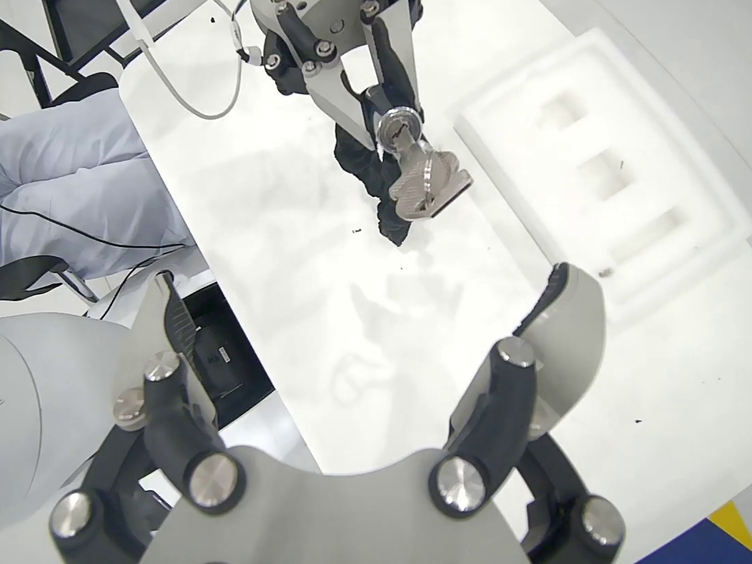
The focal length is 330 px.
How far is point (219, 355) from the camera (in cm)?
82.0
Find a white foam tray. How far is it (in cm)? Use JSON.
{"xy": [605, 178], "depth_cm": 37.4}
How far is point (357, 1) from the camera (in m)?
0.166
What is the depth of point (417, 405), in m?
0.415
